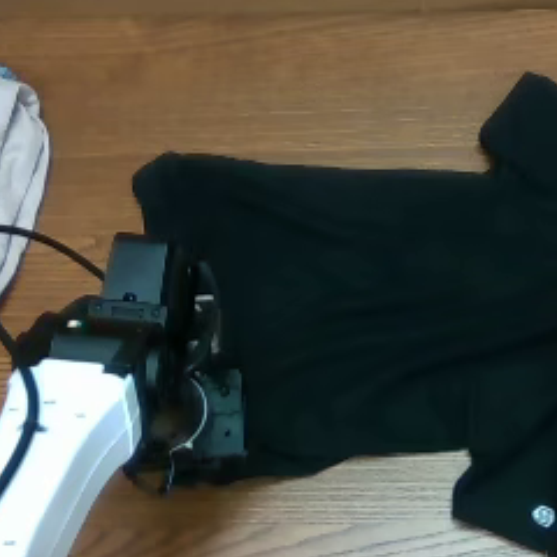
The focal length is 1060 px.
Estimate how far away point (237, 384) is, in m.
0.773
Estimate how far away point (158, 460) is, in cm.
76.3
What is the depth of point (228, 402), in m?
0.770
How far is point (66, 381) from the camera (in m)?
0.559
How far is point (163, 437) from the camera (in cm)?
71.2
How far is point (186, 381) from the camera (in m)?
0.724
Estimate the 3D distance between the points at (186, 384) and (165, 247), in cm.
9.9
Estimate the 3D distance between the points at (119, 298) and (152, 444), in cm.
11.1
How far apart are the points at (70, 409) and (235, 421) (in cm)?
22.9
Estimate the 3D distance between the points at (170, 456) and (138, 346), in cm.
19.0
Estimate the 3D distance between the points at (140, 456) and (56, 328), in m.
0.187
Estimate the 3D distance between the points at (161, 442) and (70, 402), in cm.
17.8
